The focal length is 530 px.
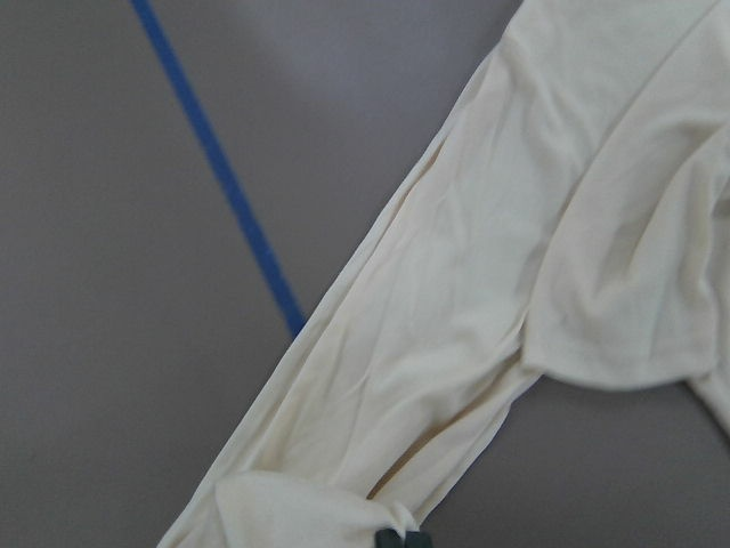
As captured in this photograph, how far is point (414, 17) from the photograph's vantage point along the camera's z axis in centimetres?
32.8

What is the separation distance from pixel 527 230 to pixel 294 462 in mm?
171

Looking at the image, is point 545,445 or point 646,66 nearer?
point 545,445

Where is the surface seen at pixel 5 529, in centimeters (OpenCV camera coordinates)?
(-17.6, 12.3, 25.6)

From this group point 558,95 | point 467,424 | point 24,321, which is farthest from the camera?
point 558,95

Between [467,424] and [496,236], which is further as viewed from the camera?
[496,236]

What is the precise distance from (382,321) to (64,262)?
0.178 meters

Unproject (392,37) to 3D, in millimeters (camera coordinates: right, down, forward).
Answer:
(17, -147, 325)

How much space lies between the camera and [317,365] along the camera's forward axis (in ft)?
0.881

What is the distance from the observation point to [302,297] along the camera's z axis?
0.927 ft

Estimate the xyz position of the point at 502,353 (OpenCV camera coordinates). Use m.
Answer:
(0.068, 0.038, 0.264)

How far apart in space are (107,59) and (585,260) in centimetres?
30.6

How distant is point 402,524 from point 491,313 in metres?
0.133

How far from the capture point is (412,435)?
257 millimetres

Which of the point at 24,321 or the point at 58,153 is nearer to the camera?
the point at 24,321

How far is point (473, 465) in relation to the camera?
257 millimetres

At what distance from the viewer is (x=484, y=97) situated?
0.993 feet

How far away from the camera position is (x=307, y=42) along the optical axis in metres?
0.325

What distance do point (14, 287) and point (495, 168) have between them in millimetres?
273

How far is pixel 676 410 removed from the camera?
26.0 centimetres

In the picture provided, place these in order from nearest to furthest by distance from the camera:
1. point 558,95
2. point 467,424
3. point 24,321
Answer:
point 467,424 → point 24,321 → point 558,95

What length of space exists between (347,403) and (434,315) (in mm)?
63

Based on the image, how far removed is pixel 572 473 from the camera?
254 millimetres
